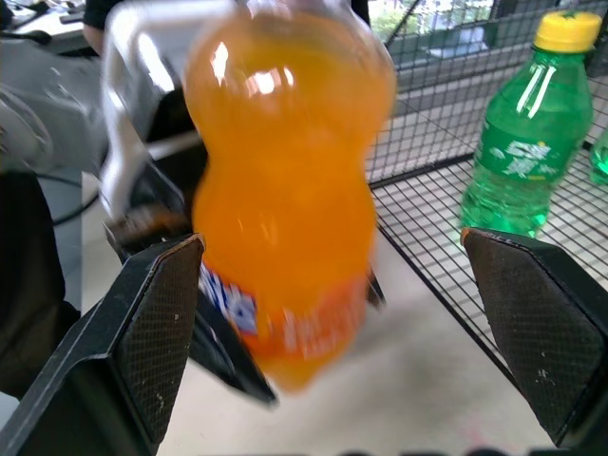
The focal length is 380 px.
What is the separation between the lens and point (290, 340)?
0.370 feet

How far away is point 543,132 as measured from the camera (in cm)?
22.2

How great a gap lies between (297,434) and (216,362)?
0.10 metres

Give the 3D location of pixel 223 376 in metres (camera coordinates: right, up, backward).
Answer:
(-0.024, -0.048, -0.119)

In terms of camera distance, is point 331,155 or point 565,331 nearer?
point 565,331

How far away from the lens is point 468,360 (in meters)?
0.22

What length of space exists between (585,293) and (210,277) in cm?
9.2

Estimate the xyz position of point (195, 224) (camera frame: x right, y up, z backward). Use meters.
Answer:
(-0.032, 0.001, -0.116)

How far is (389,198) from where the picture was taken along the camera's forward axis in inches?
13.41

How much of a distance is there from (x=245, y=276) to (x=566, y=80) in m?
0.22

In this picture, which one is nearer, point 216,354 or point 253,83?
point 253,83

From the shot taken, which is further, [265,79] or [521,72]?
[521,72]

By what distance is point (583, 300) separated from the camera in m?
0.06

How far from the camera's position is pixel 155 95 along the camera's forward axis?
0.353 feet

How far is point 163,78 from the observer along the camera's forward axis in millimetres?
106

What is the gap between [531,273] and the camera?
7.3cm

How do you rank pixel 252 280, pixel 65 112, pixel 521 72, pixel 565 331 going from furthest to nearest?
pixel 521 72 > pixel 65 112 > pixel 252 280 > pixel 565 331

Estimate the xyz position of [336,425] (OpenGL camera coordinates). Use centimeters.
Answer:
(2.0, -10.6, -19.9)

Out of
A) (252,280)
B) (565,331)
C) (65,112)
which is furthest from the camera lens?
(65,112)

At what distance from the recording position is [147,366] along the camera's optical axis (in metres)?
0.07

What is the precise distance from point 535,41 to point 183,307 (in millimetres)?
245

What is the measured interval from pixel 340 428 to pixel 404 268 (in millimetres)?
124

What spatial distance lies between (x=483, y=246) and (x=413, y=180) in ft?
0.91
